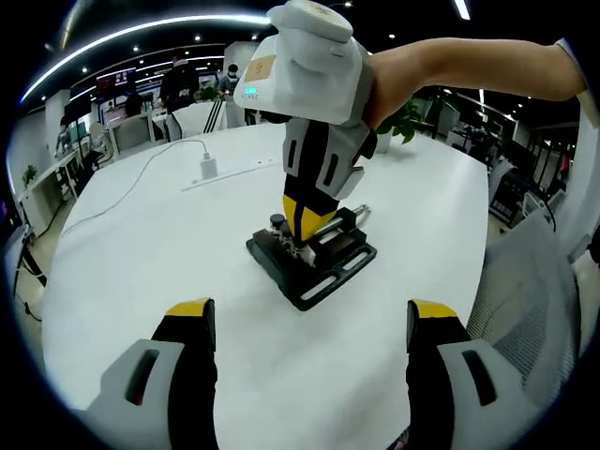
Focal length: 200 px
distance camera to the spot at (x=223, y=125):
101 centimeters
the spot at (x=201, y=273) depth (from camera):
24 centimeters
3D distance between the spot at (x=237, y=185) and the spot at (x=349, y=111):
39 centimeters
